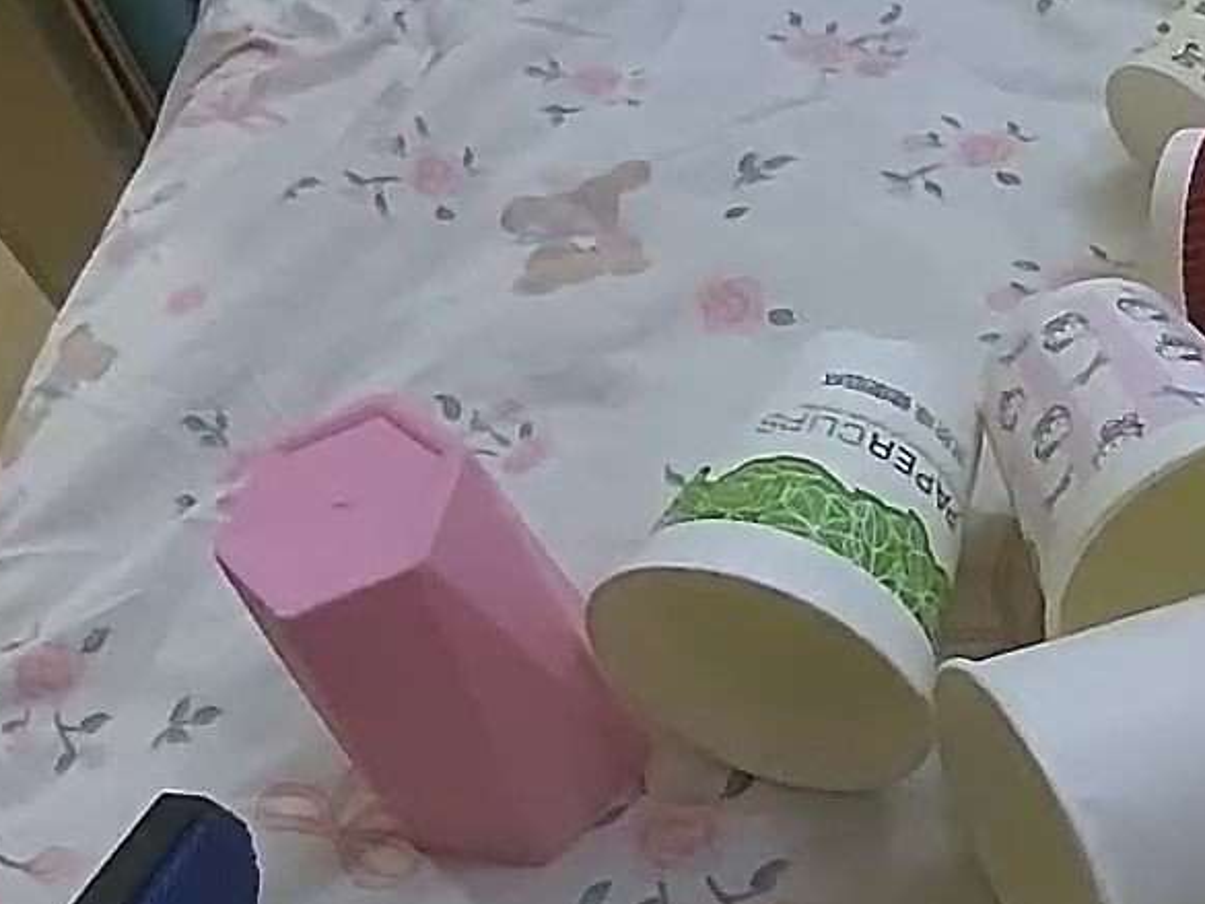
If you traced a finger across the picture starting from its left side, would it hit the green-printed paper cup at (808,565) after the pink-patterned paper cup at (1138,452)?
no

Would 'it's to the right of the pink cup at (427,662)' be a correct hint for locating the pink-patterned paper cup at (1138,452) in this photo?
yes

If the pink cup at (427,662) is to end up where the green-printed paper cup at (808,565) is now, must it go right or left in the camera view?
right

